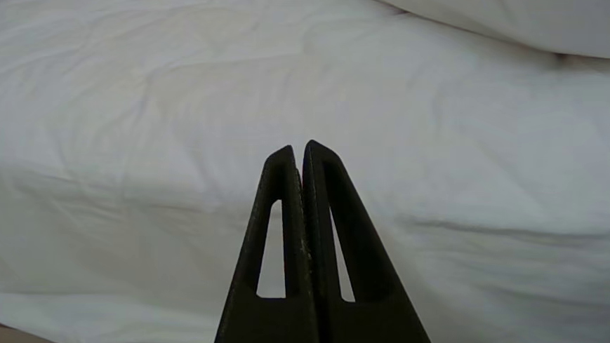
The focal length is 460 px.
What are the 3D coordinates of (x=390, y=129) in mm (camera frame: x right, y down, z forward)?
(78, -39, 439)

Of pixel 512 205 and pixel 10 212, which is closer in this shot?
pixel 512 205

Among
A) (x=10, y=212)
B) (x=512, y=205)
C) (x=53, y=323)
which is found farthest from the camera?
(x=53, y=323)

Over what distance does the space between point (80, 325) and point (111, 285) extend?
0.245ft

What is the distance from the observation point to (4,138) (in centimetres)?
44.6

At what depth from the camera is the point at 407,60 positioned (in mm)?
519

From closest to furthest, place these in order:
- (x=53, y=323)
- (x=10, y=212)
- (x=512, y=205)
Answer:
1. (x=512, y=205)
2. (x=10, y=212)
3. (x=53, y=323)

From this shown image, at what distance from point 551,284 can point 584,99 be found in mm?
178

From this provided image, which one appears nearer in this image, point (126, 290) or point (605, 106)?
point (605, 106)

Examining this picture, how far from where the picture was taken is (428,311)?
0.452 m

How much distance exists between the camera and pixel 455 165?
41.8 cm

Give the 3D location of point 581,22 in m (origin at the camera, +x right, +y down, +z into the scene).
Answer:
(0.241, -0.131, 0.430)

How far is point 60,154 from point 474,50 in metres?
0.455

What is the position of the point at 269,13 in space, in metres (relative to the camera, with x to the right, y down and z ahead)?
(-0.049, -0.209, 0.611)

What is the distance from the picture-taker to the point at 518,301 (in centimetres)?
43.6

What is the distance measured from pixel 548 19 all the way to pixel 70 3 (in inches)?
23.71

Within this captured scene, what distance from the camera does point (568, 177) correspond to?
1.342ft

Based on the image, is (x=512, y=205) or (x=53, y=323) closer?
(x=512, y=205)

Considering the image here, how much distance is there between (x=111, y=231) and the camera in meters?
0.459

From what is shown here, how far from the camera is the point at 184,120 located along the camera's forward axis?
0.446m

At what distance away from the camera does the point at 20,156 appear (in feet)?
1.433

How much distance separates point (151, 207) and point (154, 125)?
0.269ft

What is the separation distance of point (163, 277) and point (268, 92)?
232 mm
